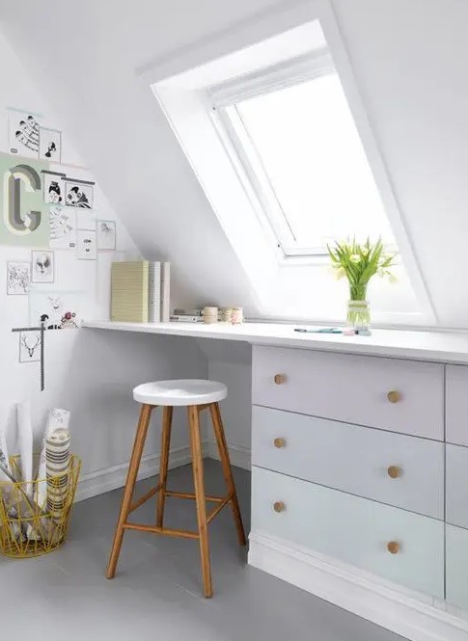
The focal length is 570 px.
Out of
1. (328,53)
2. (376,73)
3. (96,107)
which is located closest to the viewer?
(376,73)

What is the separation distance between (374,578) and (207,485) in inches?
55.2

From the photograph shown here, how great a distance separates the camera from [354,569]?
6.35 ft

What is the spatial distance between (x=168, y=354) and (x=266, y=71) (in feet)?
5.44

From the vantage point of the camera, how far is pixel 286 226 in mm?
2847

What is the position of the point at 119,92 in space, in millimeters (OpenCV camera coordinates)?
(-492, -981, 2449)

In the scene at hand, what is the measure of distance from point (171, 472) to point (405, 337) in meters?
1.79

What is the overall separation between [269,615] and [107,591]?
23.1 inches

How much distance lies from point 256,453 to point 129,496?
50 cm

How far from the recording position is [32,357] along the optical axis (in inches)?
107

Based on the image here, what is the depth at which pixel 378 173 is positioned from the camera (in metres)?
2.00

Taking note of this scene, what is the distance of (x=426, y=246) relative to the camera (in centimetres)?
209

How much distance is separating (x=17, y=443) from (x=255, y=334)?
1.29m

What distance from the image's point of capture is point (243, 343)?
3.18m

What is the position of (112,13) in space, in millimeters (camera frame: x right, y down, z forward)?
(-461, -1165, 2163)

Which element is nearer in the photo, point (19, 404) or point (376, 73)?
point (376, 73)

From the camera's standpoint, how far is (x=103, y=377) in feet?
9.92

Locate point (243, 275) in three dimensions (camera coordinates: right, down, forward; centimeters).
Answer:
(5, -22, 281)

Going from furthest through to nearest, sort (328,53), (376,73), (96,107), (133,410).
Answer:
1. (133,410)
2. (96,107)
3. (328,53)
4. (376,73)

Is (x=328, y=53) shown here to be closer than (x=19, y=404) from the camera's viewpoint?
Yes

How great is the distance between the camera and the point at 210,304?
10.3 ft

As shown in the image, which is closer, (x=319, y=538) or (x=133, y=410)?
(x=319, y=538)

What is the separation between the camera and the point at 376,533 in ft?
6.12
